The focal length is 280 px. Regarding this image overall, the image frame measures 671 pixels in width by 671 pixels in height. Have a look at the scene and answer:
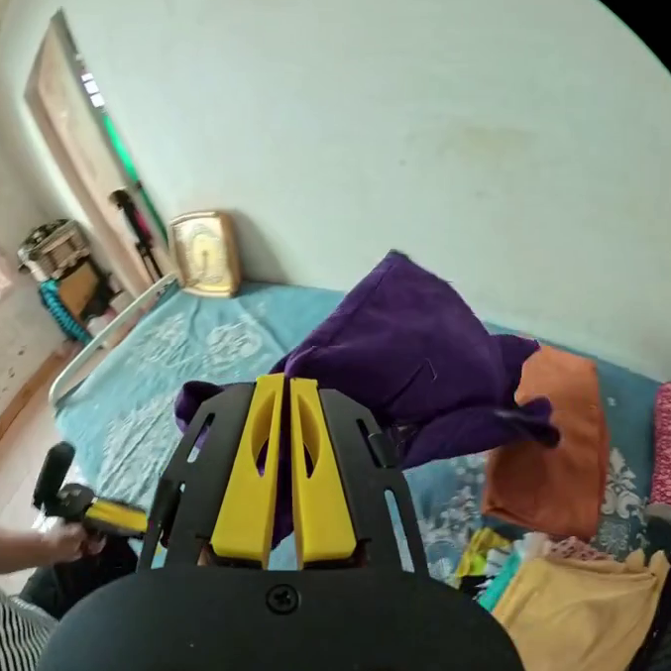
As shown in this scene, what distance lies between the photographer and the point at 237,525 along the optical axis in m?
0.053

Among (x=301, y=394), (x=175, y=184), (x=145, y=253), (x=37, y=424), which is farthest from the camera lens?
(x=37, y=424)

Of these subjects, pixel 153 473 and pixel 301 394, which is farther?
pixel 153 473

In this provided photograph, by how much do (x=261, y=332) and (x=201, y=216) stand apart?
1.469ft

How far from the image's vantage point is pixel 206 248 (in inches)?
34.56

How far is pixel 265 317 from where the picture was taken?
0.794 meters

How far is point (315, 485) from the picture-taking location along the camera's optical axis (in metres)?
0.068

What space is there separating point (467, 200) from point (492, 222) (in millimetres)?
69

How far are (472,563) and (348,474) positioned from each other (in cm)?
40.2

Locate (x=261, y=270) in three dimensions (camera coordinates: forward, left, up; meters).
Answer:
(0.916, 0.245, 0.227)

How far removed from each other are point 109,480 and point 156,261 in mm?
921

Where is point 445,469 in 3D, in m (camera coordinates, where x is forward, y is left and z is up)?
(0.427, -0.198, -0.219)

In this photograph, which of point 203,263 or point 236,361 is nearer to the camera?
point 236,361

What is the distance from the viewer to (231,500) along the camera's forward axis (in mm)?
58

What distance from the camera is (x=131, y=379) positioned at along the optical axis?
69.7 centimetres

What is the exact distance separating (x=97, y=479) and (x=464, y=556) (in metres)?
0.801

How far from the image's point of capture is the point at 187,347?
76.0cm

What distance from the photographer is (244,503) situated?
0.059 meters

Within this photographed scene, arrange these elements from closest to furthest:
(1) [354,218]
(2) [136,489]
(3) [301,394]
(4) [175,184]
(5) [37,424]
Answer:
(3) [301,394], (2) [136,489], (1) [354,218], (4) [175,184], (5) [37,424]

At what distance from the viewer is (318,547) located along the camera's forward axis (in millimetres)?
52

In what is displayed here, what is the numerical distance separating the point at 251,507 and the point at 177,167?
1054 millimetres

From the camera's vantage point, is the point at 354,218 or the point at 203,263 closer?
the point at 354,218

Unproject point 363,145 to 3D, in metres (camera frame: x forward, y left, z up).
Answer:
(0.554, -0.077, 0.423)
